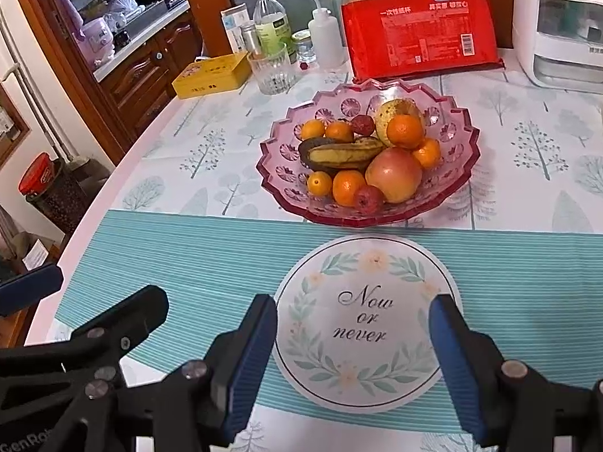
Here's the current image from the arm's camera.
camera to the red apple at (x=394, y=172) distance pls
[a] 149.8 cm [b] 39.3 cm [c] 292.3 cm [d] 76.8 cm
b
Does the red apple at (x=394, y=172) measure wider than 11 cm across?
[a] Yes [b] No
b
